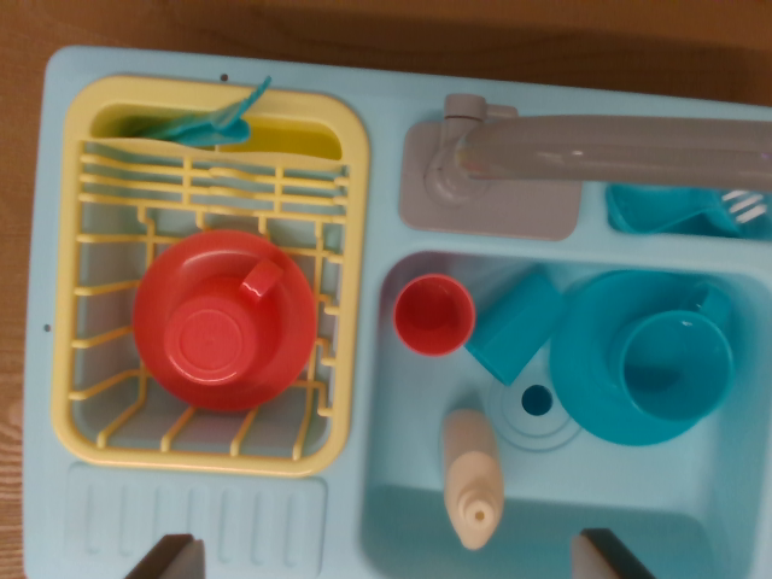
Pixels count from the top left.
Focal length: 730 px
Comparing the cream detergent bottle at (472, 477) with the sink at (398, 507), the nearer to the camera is the cream detergent bottle.
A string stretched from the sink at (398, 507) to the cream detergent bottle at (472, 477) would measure 96 mm.
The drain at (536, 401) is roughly 18 mm across.
